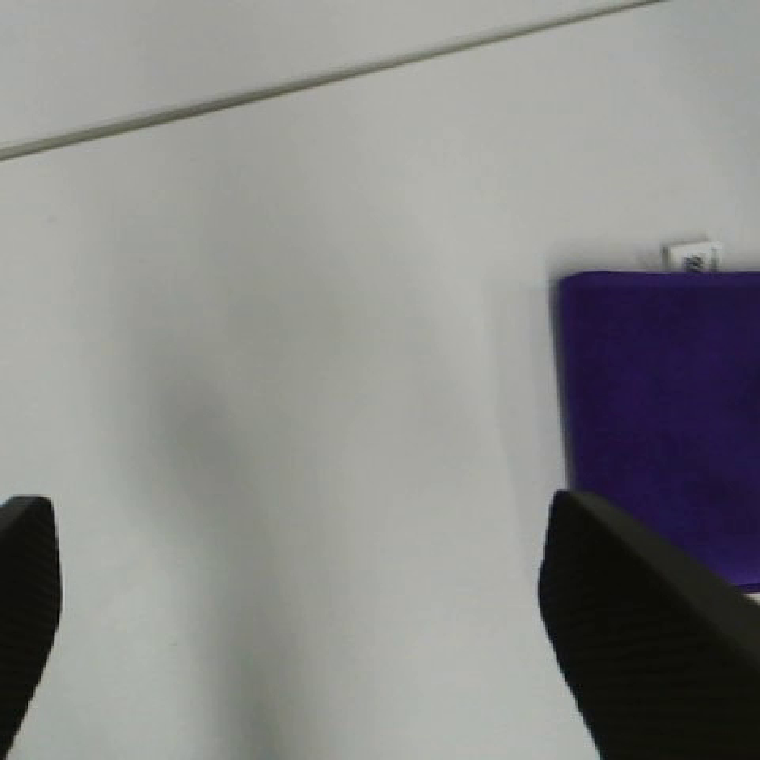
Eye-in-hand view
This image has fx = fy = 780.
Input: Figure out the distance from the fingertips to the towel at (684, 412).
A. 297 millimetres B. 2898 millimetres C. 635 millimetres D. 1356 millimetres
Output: A. 297 millimetres
